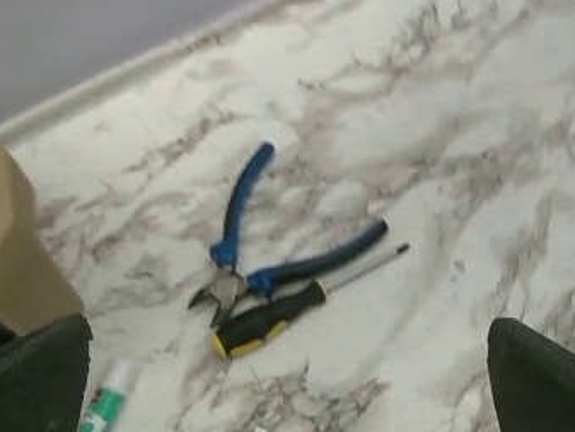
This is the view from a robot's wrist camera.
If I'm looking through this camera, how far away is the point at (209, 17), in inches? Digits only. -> 24.2
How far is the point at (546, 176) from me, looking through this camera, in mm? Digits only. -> 520
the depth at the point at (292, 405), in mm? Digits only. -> 447
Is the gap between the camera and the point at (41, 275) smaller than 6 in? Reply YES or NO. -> NO
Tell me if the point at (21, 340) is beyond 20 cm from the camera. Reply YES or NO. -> NO
